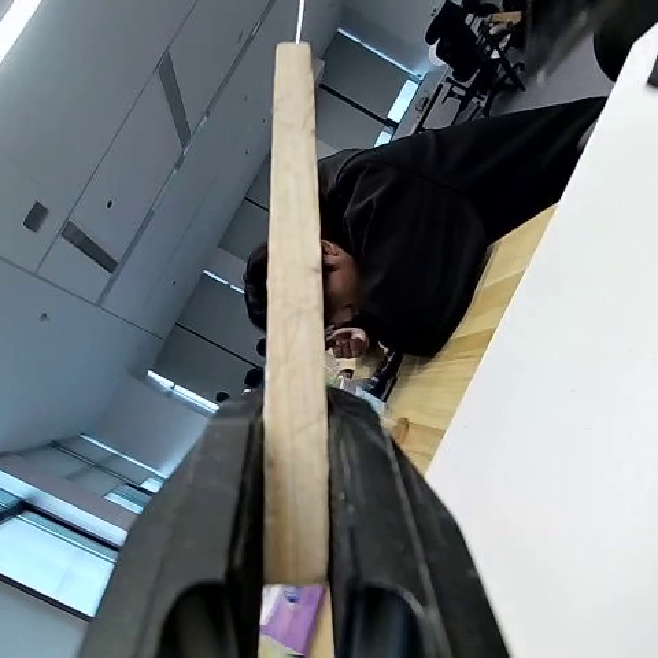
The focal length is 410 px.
(1) How far away does the crossbar at (295, 274) sit from the point where this was shot? Use a full sentence.
Solution: From the lens, the crossbar at (295, 274) is about 9 centimeters away.
(2) Is the crossbar at (295, 274)'s width bigger than 2.6 centimeters?
Solution: no
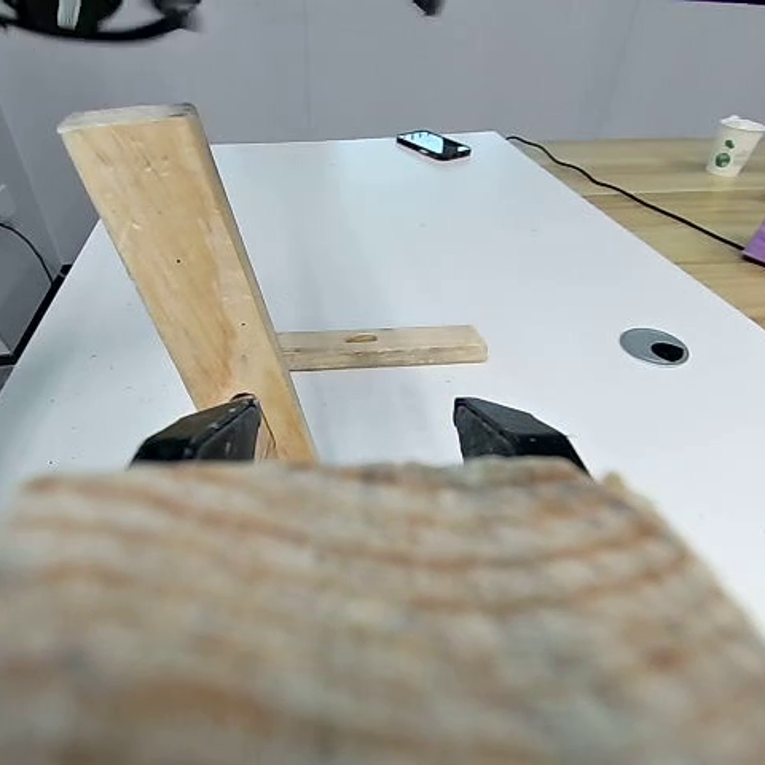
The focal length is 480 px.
(3) How far away does the cup at (730, 144) sit from the point where this was shot? Use a full sentence.
Solution: From the lens, the cup at (730, 144) is about 88 centimeters away.
(4) Is the cup at (730, 144)'s width bigger than 3 centimeters?
Solution: yes
